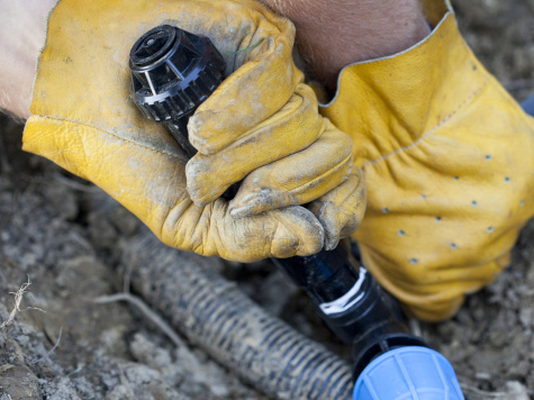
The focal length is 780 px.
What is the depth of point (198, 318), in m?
0.557
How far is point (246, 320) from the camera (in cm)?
55.1
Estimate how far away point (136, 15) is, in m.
0.432
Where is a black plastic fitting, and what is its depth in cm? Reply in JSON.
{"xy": [173, 76], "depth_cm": 38.4}
